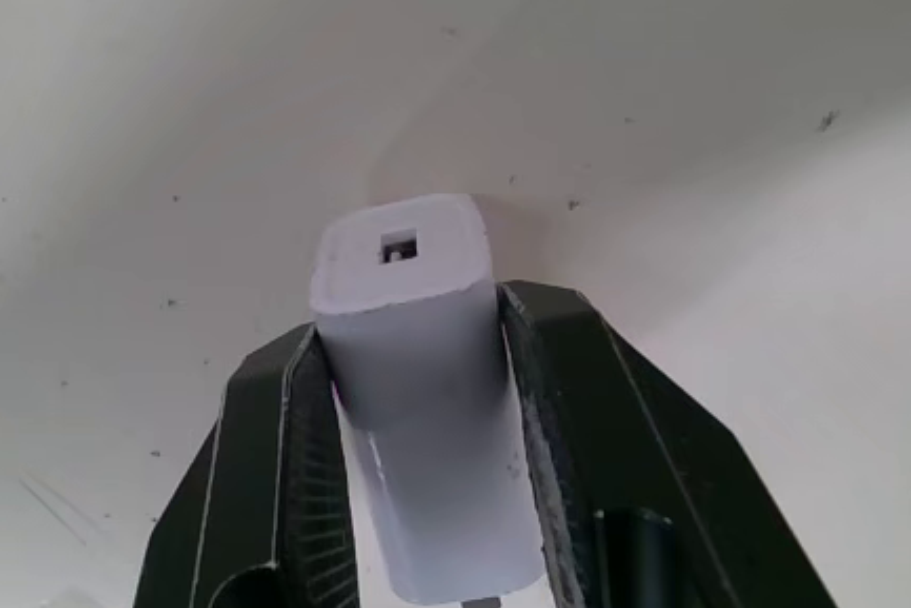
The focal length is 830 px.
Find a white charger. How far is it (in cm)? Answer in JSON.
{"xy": [405, 285], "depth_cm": 9.1}
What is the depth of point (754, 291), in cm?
10.7
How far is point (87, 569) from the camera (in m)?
0.176
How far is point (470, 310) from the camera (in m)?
0.089
